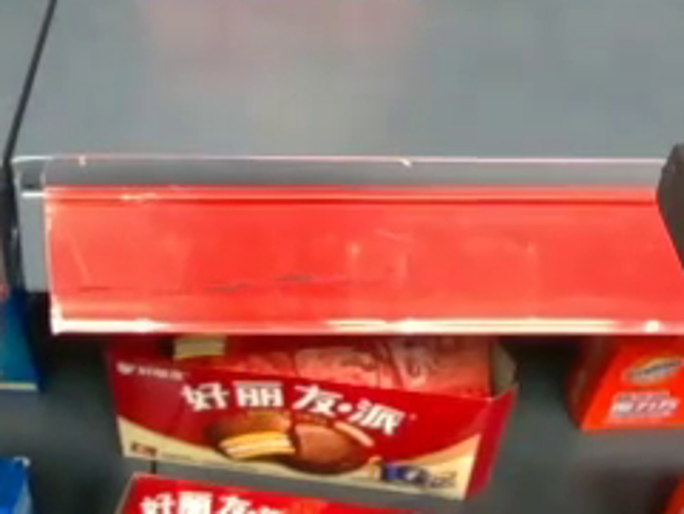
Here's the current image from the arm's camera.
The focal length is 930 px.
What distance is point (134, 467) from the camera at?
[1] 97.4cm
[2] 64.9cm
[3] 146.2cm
[2]
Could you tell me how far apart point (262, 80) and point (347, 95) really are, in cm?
2.7cm
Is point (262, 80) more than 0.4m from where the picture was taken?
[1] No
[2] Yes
[1]
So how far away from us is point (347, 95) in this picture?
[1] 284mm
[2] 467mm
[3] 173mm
[1]
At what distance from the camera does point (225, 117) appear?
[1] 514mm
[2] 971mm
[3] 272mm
[3]
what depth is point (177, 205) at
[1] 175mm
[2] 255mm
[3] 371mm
[2]
